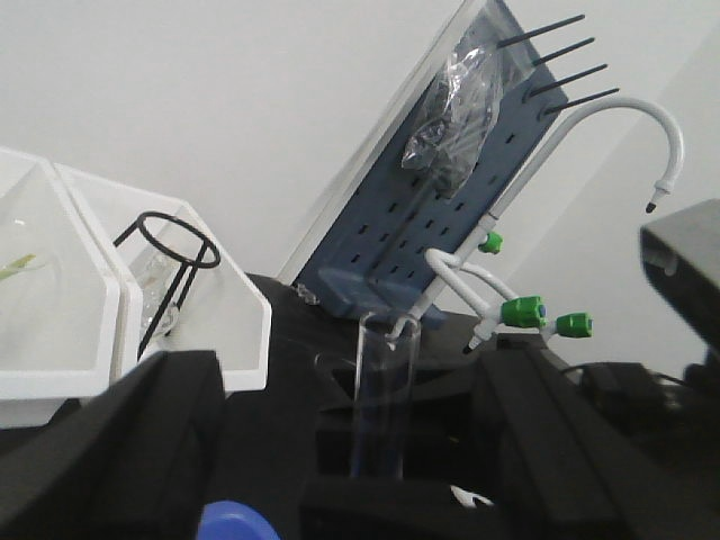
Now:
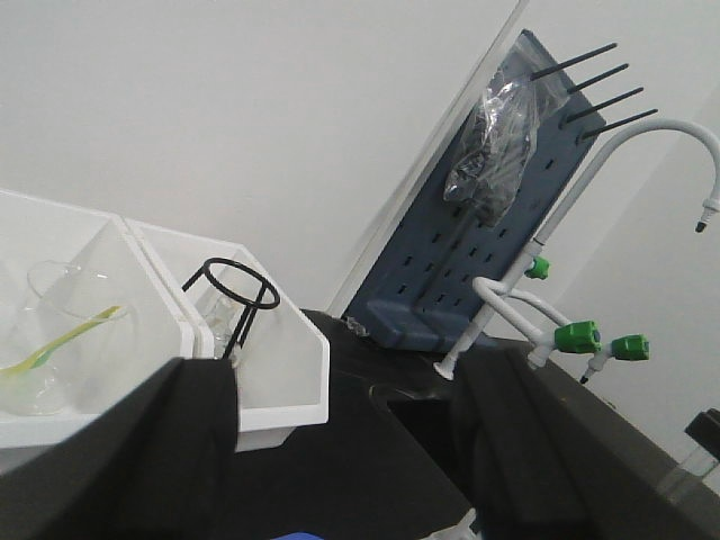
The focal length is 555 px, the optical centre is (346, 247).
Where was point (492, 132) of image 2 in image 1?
[454, 99]
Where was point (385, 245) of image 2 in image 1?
[340, 211]
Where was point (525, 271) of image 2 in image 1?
[479, 245]
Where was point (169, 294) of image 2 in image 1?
[96, 246]
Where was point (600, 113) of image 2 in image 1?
[563, 88]
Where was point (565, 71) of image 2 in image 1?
[531, 41]
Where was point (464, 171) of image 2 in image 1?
[423, 139]
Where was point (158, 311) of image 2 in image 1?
[81, 263]
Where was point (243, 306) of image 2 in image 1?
[179, 264]
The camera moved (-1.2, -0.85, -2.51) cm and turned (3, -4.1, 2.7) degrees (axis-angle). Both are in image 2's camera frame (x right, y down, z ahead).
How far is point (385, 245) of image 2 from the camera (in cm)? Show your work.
In image 1: (340, 211)
Lens distortion: small
Corrected for the turn = (340, 211) rotated by (-3, 4.1, -2.7) degrees = (379, 239)
Parallax in x = 379 - 385 = -6 px, too small to triangulate
Depth by eye ≈ 89.1 cm
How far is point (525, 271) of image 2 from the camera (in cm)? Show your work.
In image 1: (479, 245)
Lens distortion: small
Corrected for the turn = (479, 245) rotated by (-3, 4.1, -2.7) degrees = (522, 267)
Parallax in y = 267 - 271 = -4 px, too small to triangulate
Depth by eye ≈ 95.0 cm
